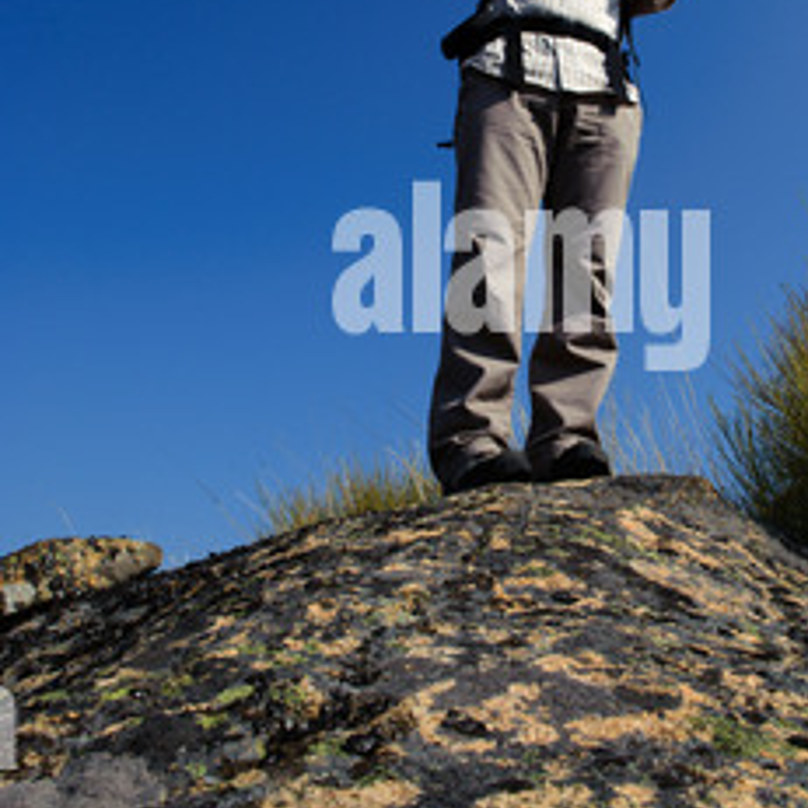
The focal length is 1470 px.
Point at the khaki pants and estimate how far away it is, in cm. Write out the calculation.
Position in the image: (494, 246)
Opposite edges: (501, 449), (550, 92)
Size in pixels = sqrt((550 - 501)^2 + (449 - 92)^2) = 360 px
Real size ≈ 91.4 cm
Distance = focal length * real size / size in pixels = 1470 * 91.4 / 360 = 373.2 cm
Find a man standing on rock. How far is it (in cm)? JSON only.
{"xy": [540, 134], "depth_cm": 377.8}
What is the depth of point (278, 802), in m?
1.975
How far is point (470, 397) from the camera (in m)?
3.579
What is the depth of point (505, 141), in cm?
371.8
